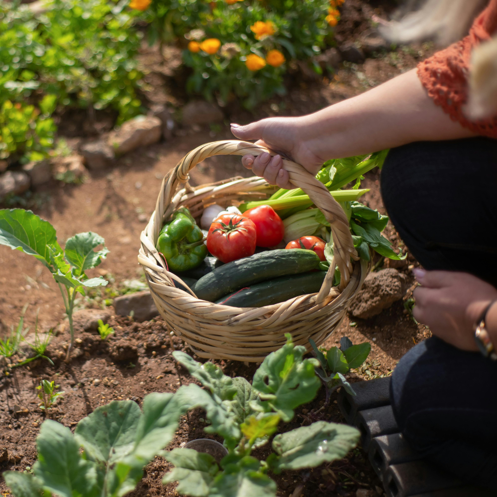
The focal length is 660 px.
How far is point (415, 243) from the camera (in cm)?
88.5
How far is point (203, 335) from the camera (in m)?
0.945
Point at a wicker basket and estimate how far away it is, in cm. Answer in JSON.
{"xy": [247, 321], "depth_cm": 90.2}
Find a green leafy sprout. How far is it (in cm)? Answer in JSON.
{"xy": [340, 364], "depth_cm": 91.5}
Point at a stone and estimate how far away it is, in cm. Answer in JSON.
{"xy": [378, 292], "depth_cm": 111.2}
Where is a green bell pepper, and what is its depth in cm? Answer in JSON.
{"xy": [182, 242], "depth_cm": 107.2}
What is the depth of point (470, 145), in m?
0.839
